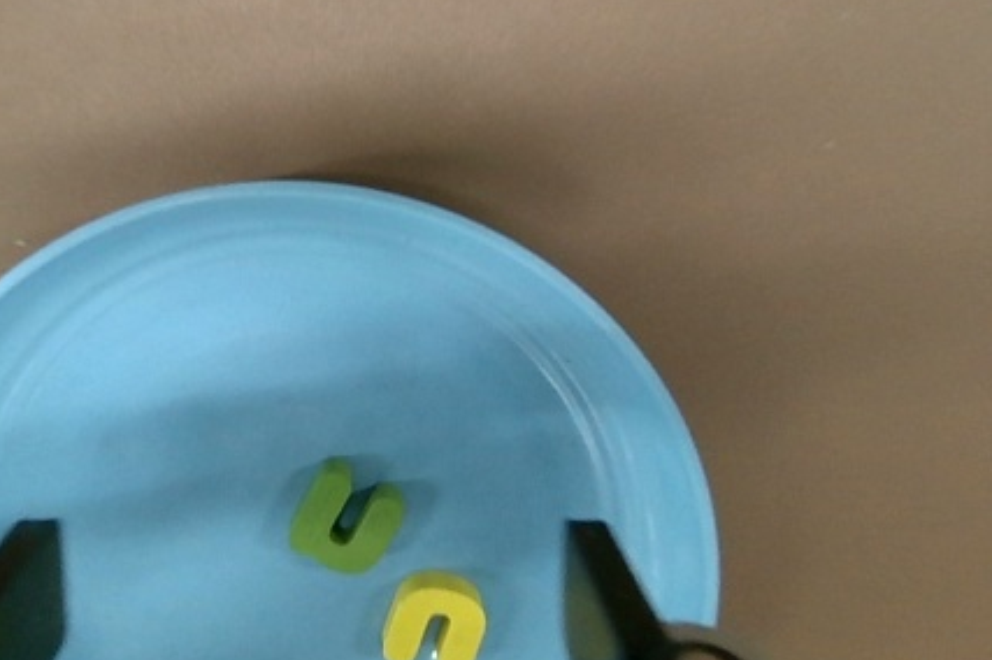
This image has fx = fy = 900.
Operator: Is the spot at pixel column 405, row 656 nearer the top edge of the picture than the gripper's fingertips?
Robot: no
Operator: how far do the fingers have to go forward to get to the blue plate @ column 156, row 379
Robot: 5.7 centimetres
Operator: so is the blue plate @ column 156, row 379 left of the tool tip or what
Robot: yes
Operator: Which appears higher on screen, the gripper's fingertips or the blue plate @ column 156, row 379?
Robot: the blue plate @ column 156, row 379
